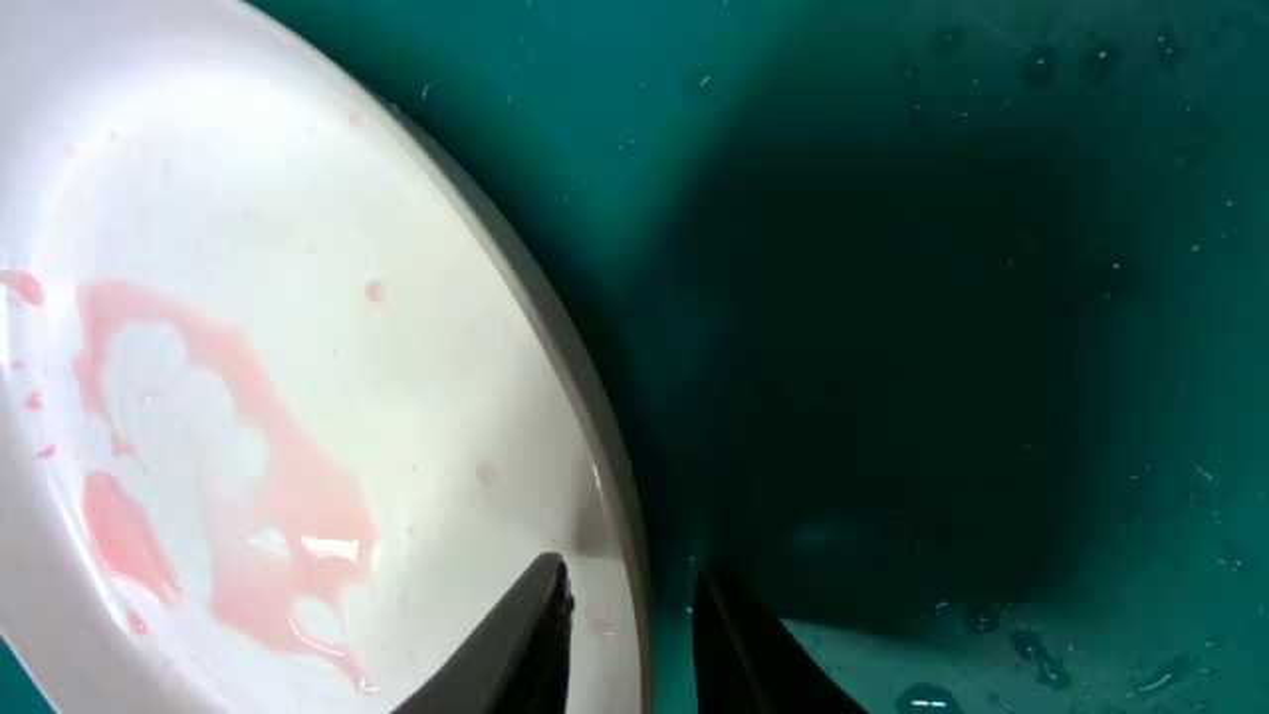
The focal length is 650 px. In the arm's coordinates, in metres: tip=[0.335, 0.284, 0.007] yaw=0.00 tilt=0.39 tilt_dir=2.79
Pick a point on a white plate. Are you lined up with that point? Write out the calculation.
White plate: at (310, 439)
Spot straight below the gripper: (635, 576)
Error right in the picture ≈ -0.065 m
Error up in the picture ≈ 0.011 m
Picture right, in the arm's axes = (cos(yaw), sin(yaw)) = (cos(0.00), sin(0.00)) = (1.000, 0.000)
Picture up, in the arm's axes = (-sin(yaw), cos(yaw)) = (0.000, 1.000)
Move = error right × picture right + error up × picture up = -0.065 × (1.000, 0.000) + 0.011 × (0.000, 1.000) = (-0.065, 0.011) m
Goal = tip + move = (0.335, 0.284) + (-0.065, 0.011) = (0.270, 0.295) m
Distance to move = √((-0.065)² + 0.011²) = 0.066 m
Lined up (within 0.02 m)? 0.066 ≥ 0.02, so no
